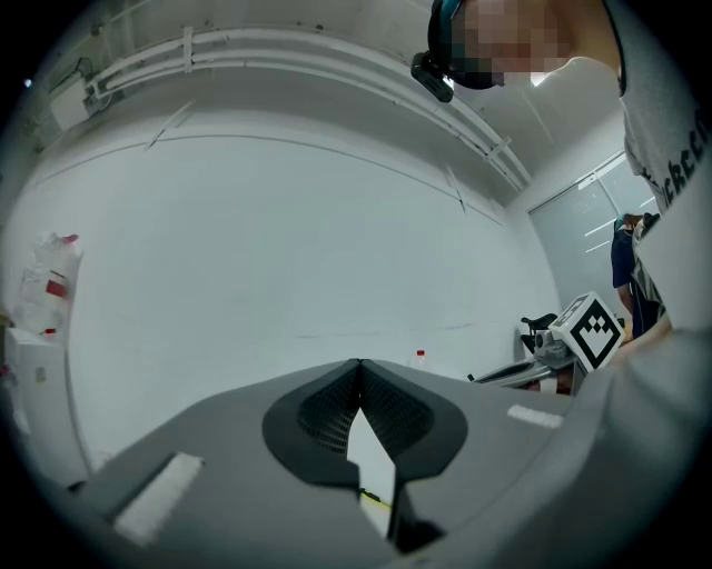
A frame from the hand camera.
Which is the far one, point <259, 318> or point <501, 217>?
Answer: Point <501, 217>
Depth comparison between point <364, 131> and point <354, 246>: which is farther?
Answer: Point <364, 131>
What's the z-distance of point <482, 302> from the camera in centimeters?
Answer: 97.8 centimetres
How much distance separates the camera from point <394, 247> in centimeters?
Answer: 81.3 centimetres
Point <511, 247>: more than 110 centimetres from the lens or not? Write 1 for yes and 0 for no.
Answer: 1
